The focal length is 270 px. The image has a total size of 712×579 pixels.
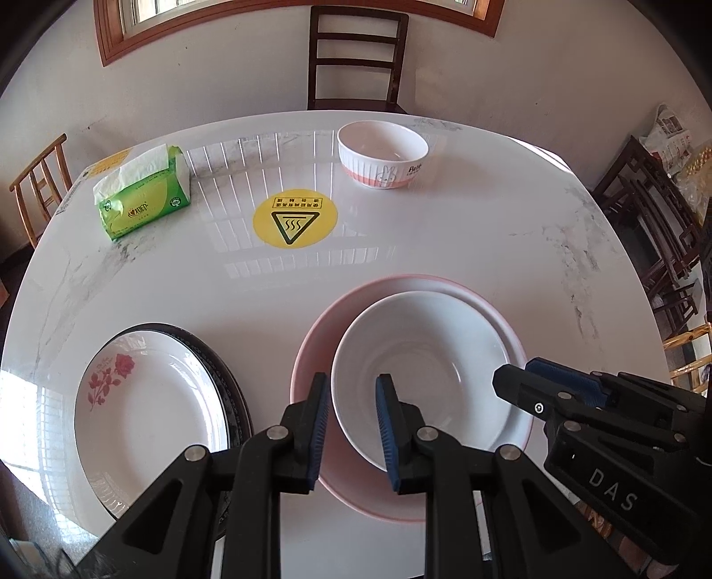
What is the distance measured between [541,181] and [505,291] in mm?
352

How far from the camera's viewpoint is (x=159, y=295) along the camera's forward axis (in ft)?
0.795

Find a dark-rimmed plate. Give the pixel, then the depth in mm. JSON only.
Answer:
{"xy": [223, 370], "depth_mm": 188}

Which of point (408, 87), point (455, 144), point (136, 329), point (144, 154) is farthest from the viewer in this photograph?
point (408, 87)

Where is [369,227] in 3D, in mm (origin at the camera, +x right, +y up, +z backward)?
(21, 92, -301)

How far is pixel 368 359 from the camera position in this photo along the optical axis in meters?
0.155

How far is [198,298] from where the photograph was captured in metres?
0.245

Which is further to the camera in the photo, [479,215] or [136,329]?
[479,215]

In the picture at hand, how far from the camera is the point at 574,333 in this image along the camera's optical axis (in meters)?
0.261

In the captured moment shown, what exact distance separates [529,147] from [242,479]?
79.2cm

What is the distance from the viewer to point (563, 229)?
0.352 m

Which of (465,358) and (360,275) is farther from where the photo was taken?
(360,275)

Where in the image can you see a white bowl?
[418,370]

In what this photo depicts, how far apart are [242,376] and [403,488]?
0.615 ft

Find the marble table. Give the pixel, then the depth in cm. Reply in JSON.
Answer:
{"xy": [490, 250], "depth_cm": 30.4}

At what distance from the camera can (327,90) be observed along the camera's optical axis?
80.0 cm

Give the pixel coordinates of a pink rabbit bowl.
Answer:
(383, 154)

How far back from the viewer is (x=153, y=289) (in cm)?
24.5

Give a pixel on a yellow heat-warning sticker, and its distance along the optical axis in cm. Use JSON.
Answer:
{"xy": [295, 219], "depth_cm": 29.8}

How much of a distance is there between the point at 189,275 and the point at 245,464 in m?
0.256

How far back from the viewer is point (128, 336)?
17.8 cm

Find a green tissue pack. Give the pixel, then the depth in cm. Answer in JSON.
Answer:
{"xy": [143, 192], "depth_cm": 24.5}

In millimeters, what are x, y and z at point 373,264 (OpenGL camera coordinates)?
(22, 44, -277)
